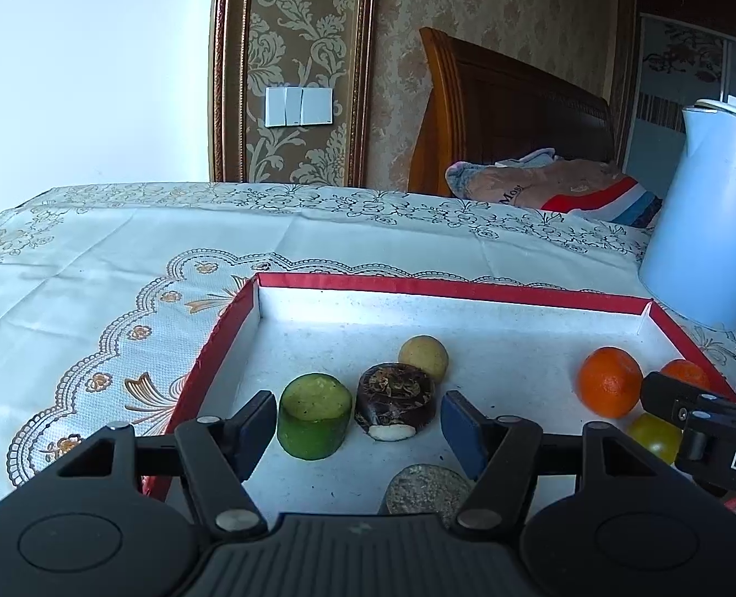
> Which one's further back, the surface at 358,132 or the surface at 184,153?
The surface at 358,132
> depth of the surface at 371,157 relative to the surface at 470,358, how much more
Measure in m.
0.857 m
> Identify whichever of the surface at 642,458 and the surface at 357,478 lies farther from the camera.
The surface at 357,478
